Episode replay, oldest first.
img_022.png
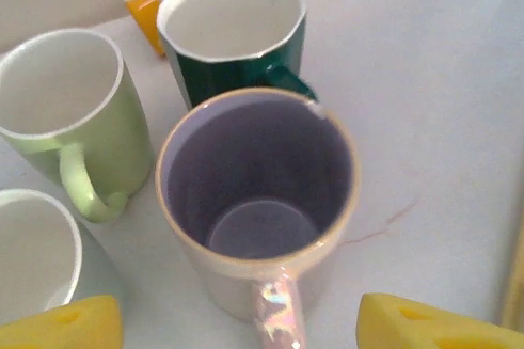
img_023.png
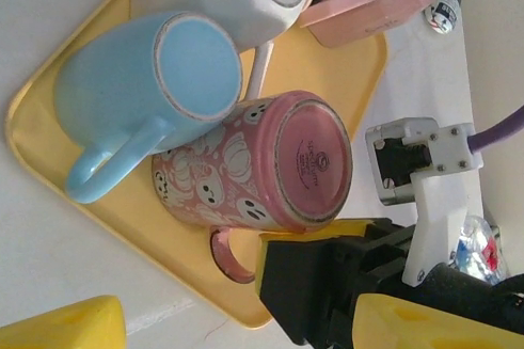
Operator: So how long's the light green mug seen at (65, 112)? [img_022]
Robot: Around 11.7 cm long.
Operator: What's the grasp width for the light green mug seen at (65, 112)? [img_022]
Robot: The light green mug seen at (65, 112): about 7.5 cm.
